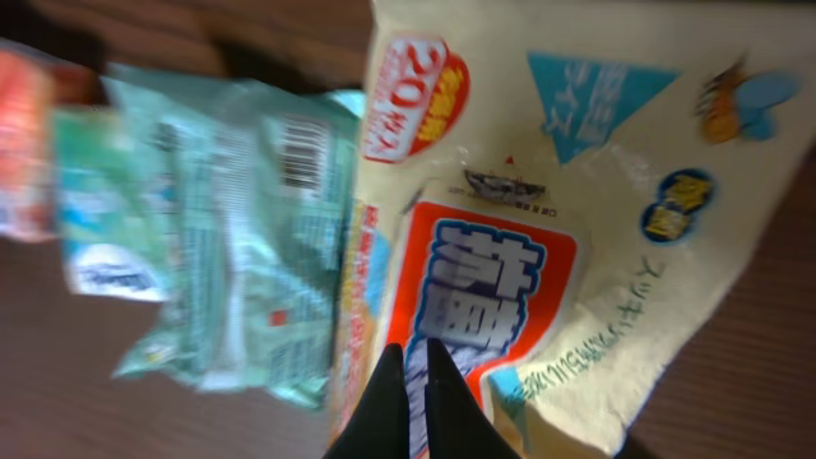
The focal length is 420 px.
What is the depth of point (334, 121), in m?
0.145
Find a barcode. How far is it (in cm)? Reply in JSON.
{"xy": [307, 135], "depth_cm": 14.0}
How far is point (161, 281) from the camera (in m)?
0.148
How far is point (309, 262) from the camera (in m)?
0.144
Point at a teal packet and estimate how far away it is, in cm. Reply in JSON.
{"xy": [117, 208], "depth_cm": 14.0}
